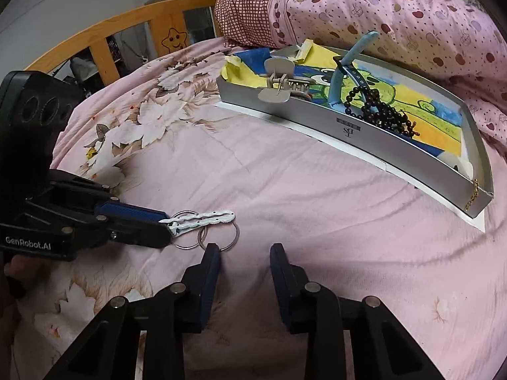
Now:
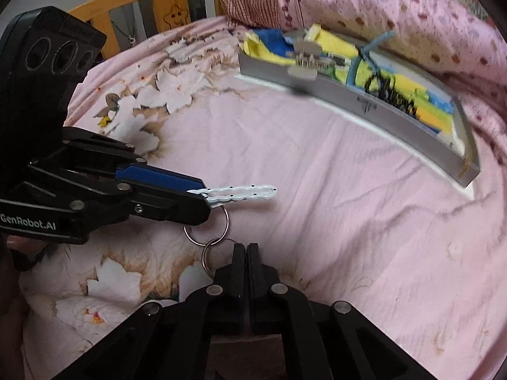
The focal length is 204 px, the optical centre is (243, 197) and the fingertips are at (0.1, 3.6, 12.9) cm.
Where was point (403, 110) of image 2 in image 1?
[395, 129]
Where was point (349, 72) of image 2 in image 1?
[330, 90]
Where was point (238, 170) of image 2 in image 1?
[196, 203]
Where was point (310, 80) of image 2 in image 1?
[282, 104]
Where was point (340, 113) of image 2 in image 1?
[319, 139]
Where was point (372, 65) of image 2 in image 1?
[355, 79]
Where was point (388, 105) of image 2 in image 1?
[374, 126]
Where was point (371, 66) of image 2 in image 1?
[353, 81]
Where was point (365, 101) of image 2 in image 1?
[346, 122]
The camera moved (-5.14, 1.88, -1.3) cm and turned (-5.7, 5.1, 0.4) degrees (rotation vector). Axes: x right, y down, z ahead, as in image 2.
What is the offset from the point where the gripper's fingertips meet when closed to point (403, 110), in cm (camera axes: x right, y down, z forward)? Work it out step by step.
Match in image 1: (395, 129)
Lens distortion: too large to triangulate
Depth by eye ≈ 15.4 cm
Right of the camera ≈ 17.2 cm
Down from the camera ≈ -9.4 cm
From the fingertips = (right, down, depth) - fingertips = (17.2, -9.4, 15.4) - (0.1, 3.6, 12.9) = (17.1, -13.0, 2.5) cm
If I closed now, would that point be between the fingertips? no
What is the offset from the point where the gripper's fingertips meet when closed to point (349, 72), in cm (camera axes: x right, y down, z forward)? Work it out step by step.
Match in image 1: (330, 90)
Lens distortion: too large to triangulate
Depth by eye ≈ 18.5 cm
Right of the camera ≈ 12.5 cm
Down from the camera ≈ -14.9 cm
From the fingertips = (right, down, depth) - fingertips = (12.5, -14.9, 18.5) - (0.1, 3.6, 12.9) = (12.4, -18.5, 5.6) cm
If I closed now, would that point be between the fingertips? no
